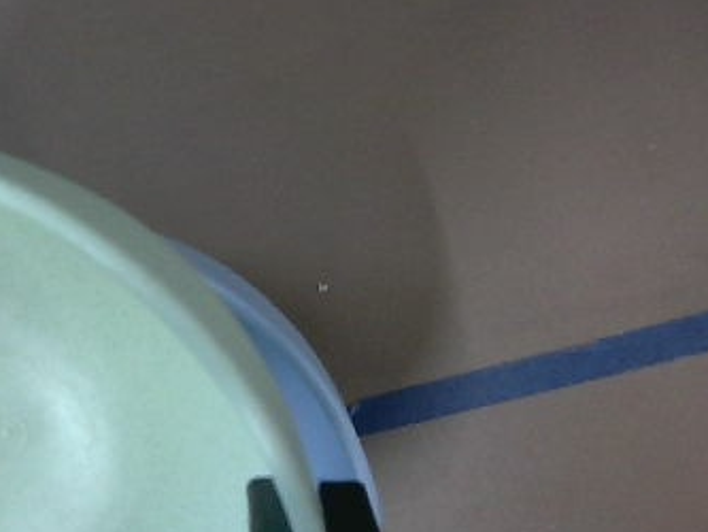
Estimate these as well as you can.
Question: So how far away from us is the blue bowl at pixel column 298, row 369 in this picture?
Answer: 230 millimetres

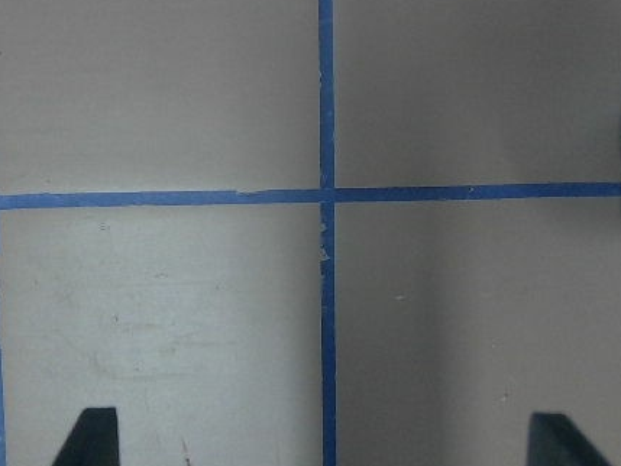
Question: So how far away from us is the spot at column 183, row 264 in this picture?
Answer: 477 millimetres

